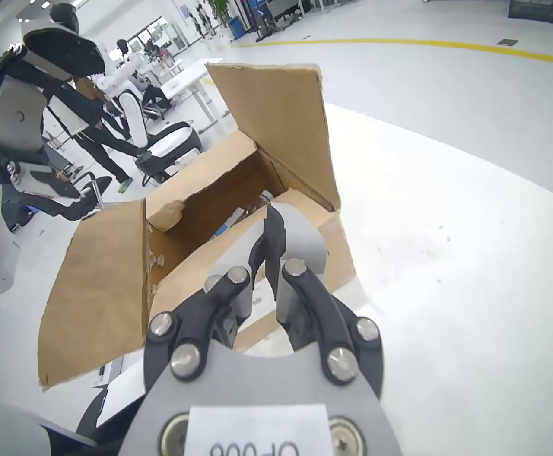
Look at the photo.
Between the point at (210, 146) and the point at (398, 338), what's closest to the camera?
point at (398, 338)
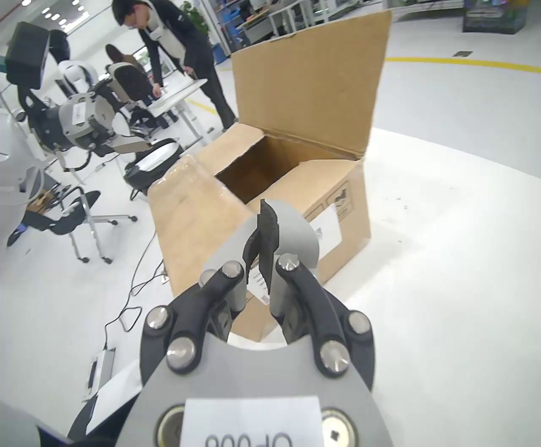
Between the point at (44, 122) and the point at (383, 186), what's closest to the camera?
point at (44, 122)
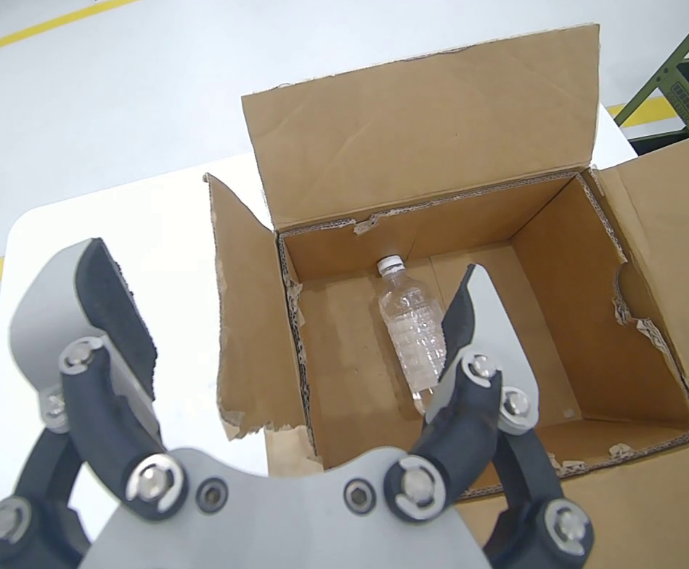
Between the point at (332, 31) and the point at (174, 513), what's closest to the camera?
point at (174, 513)
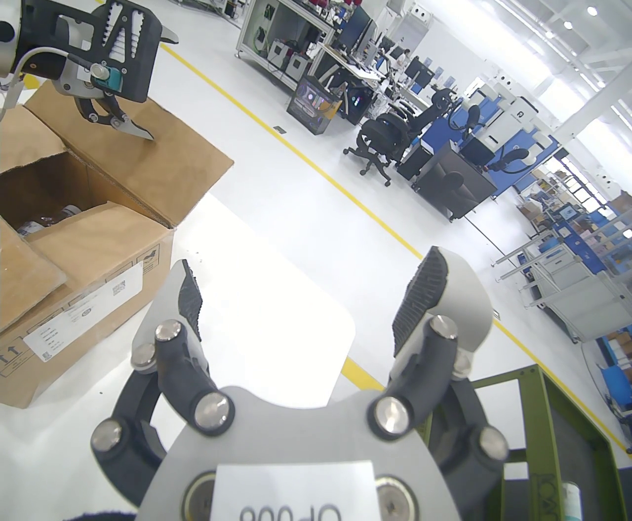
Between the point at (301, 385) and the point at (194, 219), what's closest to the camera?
point at (301, 385)
